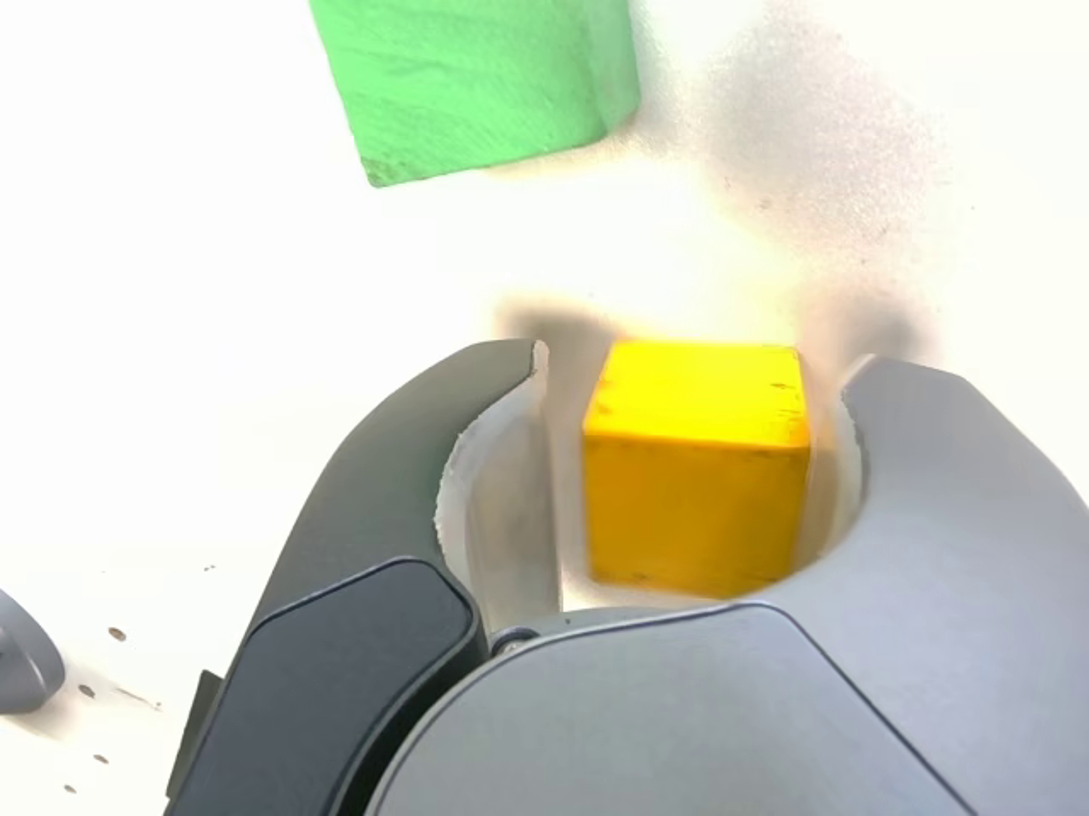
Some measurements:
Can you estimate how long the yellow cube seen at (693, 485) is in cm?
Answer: 5.4
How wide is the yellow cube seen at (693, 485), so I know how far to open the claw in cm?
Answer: 3.8
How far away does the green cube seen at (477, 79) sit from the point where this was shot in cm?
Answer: 9.6
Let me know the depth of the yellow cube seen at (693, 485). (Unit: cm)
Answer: 11.6
